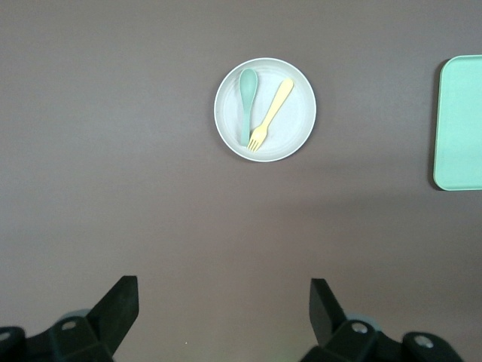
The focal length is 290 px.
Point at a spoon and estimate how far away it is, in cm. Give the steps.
Position in the image: (246, 102)
Edges: (248, 69), (248, 139)
Size in the image = 139 - 69 = 70 px
Real size ~ 13.4 cm
Distance = focal length * real size / size in the image = 290 * 13.4 / 70 = 55.5 cm
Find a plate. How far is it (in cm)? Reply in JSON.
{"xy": [294, 128], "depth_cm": 59.2}
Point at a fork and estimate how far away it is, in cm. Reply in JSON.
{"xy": [269, 115], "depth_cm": 58.5}
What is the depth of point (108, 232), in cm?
62.9
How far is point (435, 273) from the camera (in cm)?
63.2
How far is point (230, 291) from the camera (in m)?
0.64
